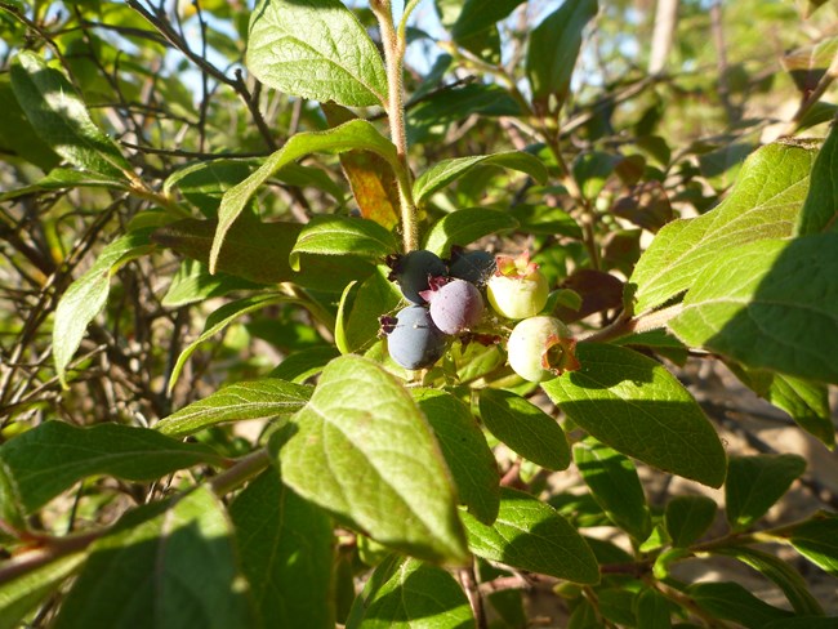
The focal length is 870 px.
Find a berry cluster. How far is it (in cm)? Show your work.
Position in the image: (464, 311)
Endpoints: (389, 277), (573, 339)
Apparent span = √((573 − 389)² + (339 − 277)²) = 194 px
True span ≈ 2.6 cm
Depth = focal length × true span ÷ apparent span = 870 × 2.6 ÷ 194 = 11.7 cm
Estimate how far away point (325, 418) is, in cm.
9.5
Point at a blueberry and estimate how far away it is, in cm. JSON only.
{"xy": [414, 338], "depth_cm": 11.5}
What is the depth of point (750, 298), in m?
0.095
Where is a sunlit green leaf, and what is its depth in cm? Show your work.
Position in the image: (373, 460)
Endpoints: (316, 388), (455, 561)
Apparent span = √((455 − 316)² + (561 − 388)²) = 222 px
True span ≈ 2.2 cm
Depth = focal length × true span ÷ apparent span = 870 × 2.2 ÷ 222 = 8.6 cm
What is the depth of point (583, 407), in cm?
12.0
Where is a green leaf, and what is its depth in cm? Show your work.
Position in the image: (261, 254)
Endpoints: (155, 231), (366, 275)
Apparent span = √((366 − 155)² + (275 − 231)²) = 216 px
True span ≈ 3.4 cm
Depth = focal length × true span ÷ apparent span = 870 × 3.4 ÷ 216 = 13.7 cm
